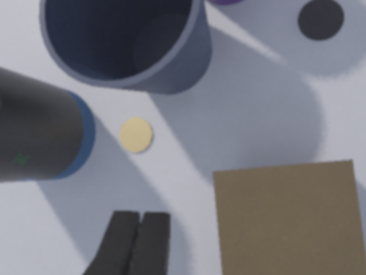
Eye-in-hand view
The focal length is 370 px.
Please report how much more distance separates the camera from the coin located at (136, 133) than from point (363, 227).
roughly 1.5 inches
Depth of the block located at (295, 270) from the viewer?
roughly 5.7 inches
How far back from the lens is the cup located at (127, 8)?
roughly 8.4 inches
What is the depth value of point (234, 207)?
roughly 6.0 inches
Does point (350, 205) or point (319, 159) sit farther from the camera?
point (319, 159)
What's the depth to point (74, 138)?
roughly 8.6 inches
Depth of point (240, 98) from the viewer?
roughly 8.6 inches
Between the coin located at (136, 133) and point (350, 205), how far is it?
roughly 5.2 inches
